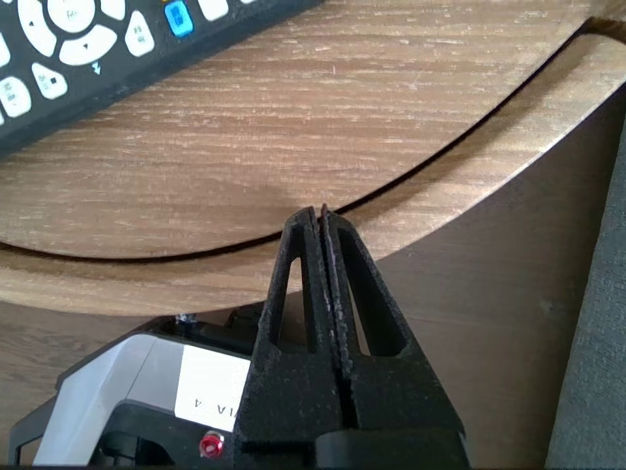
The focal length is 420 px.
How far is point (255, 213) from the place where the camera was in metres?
0.14

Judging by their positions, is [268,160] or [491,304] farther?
[491,304]

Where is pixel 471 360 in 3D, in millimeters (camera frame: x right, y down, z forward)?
(260, 208, 719)

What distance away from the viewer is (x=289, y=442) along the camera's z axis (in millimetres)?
67

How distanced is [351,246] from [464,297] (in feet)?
2.11

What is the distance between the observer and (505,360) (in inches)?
27.97

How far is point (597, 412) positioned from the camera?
0.54 metres

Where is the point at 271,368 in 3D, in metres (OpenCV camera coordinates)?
(-0.008, 0.025, 0.078)

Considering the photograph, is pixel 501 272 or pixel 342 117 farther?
pixel 501 272

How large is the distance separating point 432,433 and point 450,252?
65.5 cm

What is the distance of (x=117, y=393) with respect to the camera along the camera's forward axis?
0.52 m

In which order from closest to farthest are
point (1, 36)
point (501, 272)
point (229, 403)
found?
point (1, 36) → point (229, 403) → point (501, 272)

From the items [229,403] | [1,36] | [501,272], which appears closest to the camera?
[1,36]

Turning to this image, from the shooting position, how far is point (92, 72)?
0.12 m

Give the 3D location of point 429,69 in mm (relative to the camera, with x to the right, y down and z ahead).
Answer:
(35, -51, 134)

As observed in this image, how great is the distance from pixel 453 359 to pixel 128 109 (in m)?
0.70

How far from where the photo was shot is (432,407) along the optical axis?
73 millimetres

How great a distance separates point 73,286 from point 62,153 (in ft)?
0.16

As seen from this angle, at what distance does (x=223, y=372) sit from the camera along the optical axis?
0.49 meters

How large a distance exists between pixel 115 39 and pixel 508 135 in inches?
4.66

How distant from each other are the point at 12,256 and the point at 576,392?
676 mm

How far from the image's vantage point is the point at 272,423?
69 mm

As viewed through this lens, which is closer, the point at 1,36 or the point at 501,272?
the point at 1,36
